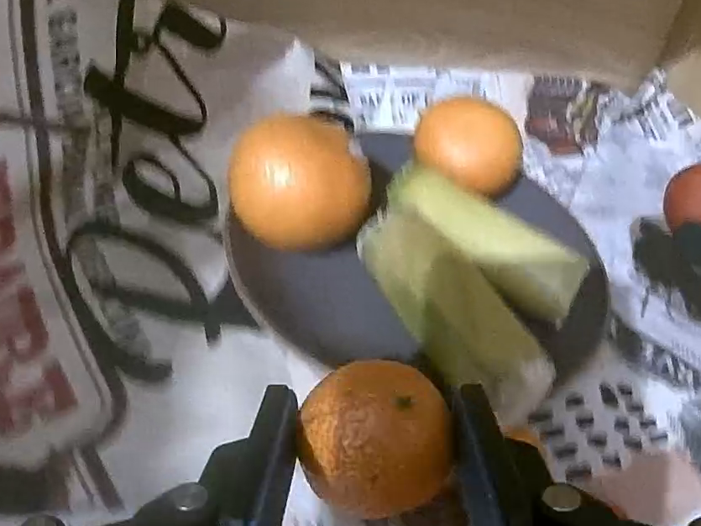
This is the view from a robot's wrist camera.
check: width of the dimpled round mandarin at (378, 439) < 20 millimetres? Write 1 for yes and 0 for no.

0

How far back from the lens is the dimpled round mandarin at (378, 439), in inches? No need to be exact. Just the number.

4

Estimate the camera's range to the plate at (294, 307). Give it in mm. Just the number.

215

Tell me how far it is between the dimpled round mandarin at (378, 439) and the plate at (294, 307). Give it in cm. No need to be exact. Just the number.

12

